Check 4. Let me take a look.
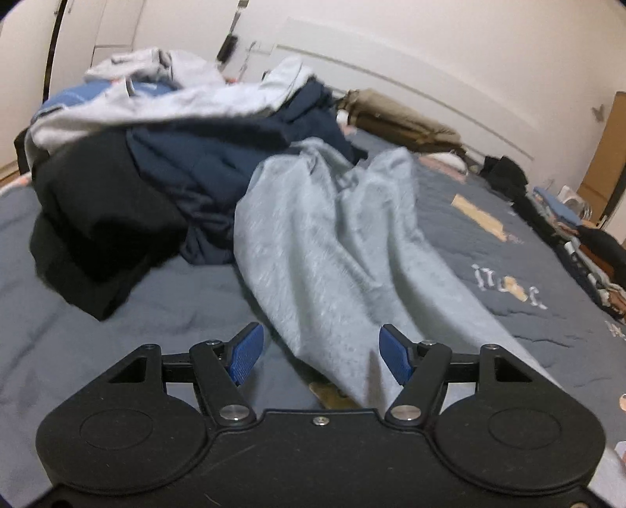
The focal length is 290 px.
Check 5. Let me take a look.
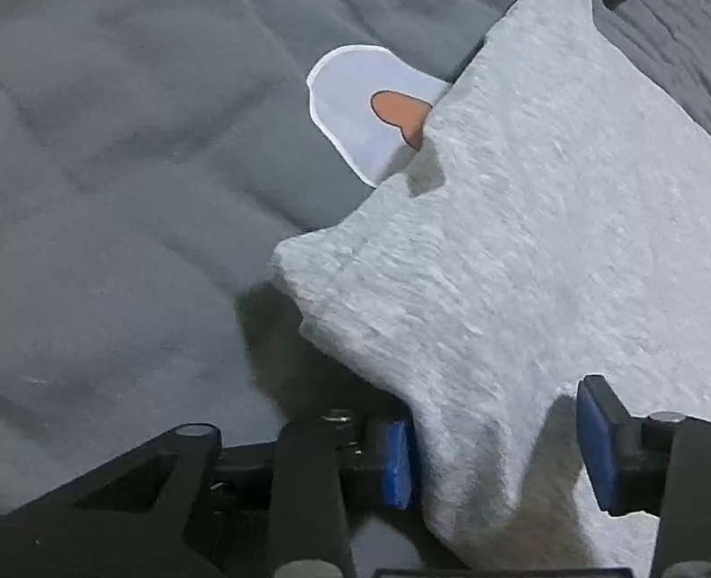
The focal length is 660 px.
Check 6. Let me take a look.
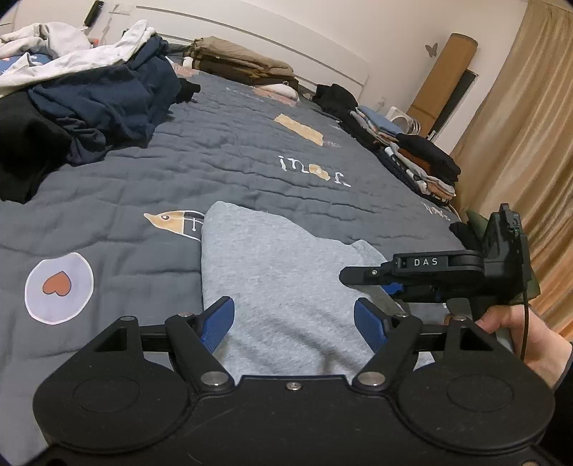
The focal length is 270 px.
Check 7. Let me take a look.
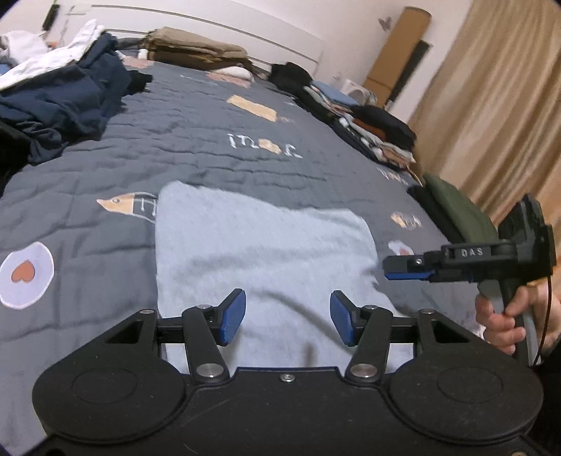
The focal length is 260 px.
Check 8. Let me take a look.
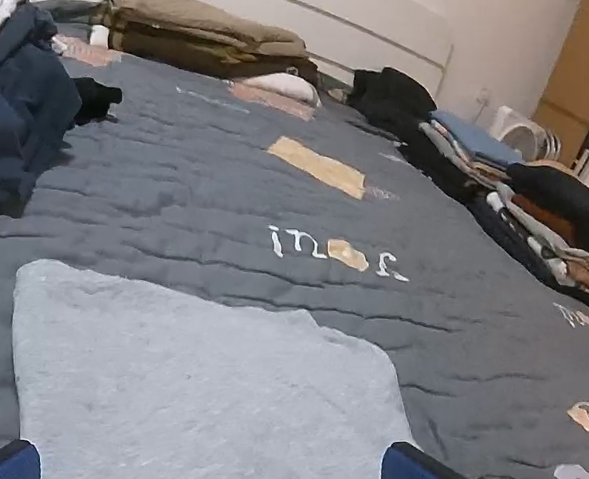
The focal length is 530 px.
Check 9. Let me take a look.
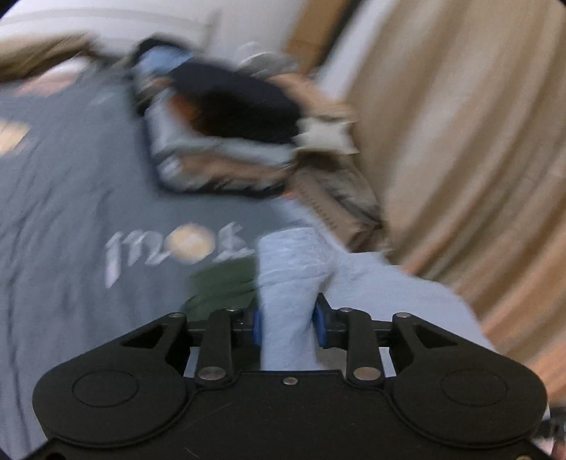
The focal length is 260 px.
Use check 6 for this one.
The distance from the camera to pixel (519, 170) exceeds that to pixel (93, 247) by thirty-eight inches.
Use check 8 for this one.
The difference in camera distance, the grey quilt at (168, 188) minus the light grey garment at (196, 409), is thirteen inches.
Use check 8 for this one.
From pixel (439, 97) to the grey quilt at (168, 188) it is sixty-eight inches.
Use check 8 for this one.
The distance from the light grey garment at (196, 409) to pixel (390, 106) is sixty-two inches.
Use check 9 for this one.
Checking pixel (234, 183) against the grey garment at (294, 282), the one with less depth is the grey garment at (294, 282).
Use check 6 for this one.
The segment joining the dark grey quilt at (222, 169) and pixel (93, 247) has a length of ten inches.
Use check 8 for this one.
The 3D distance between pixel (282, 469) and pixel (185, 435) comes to two inches.
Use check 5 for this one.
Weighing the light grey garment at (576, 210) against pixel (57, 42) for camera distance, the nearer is pixel (57, 42).
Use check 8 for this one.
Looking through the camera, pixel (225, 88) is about fifty-three inches away.
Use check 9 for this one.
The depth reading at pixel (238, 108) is fifteen inches.
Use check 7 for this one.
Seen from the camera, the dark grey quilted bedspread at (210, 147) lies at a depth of eighteen inches.
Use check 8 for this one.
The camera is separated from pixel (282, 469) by ten inches.
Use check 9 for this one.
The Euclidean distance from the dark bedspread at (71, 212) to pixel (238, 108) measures eleven inches.
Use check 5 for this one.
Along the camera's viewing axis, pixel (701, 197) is eleven inches out.
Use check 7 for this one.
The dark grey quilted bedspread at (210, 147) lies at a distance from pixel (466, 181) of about sixty inches.
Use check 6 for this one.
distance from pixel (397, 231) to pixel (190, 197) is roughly seventeen inches
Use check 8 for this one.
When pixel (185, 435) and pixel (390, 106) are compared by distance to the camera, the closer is pixel (185, 435).
